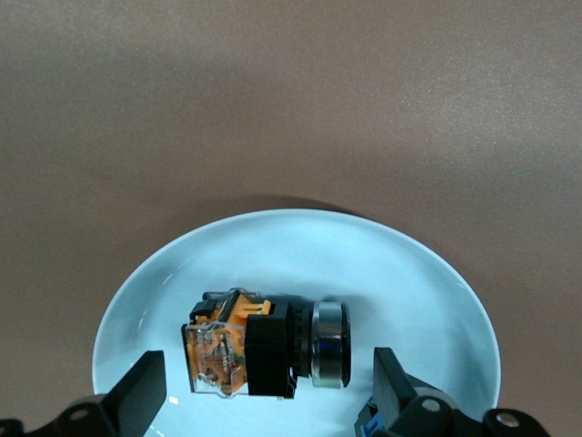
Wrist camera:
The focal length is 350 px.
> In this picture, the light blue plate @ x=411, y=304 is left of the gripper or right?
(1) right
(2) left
1
